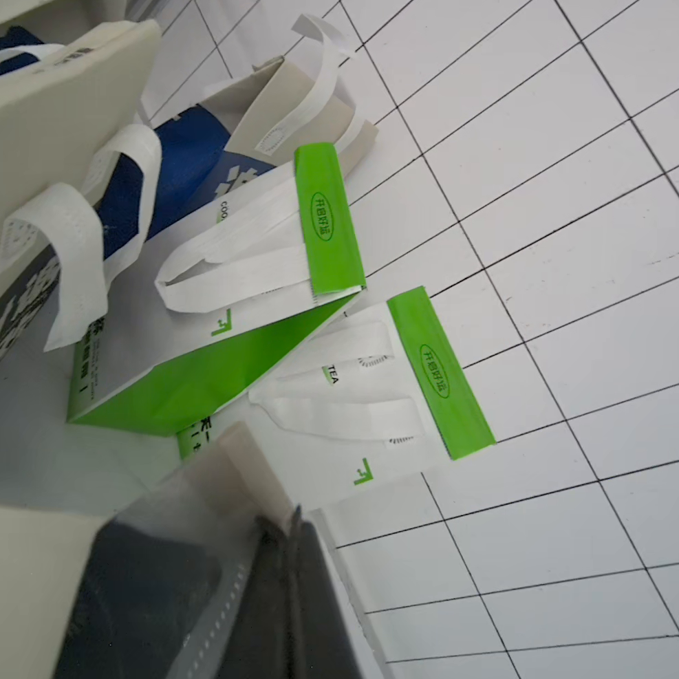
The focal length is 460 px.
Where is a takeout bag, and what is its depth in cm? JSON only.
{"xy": [252, 270], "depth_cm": 29.2}
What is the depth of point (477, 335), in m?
0.477
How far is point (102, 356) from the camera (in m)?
0.365
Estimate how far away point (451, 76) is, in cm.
47.1
